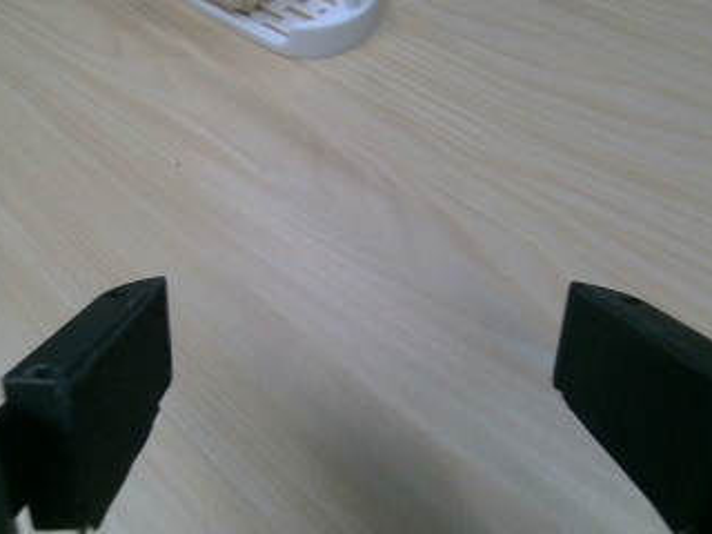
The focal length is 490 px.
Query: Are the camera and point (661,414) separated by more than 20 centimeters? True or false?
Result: False
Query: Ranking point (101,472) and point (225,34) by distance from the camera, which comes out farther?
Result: Point (225,34)
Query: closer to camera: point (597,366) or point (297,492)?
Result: Point (597,366)
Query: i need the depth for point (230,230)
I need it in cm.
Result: 18.3 centimeters
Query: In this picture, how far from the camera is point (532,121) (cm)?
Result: 21.5 centimeters
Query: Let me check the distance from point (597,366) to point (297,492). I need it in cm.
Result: 9.2 centimeters
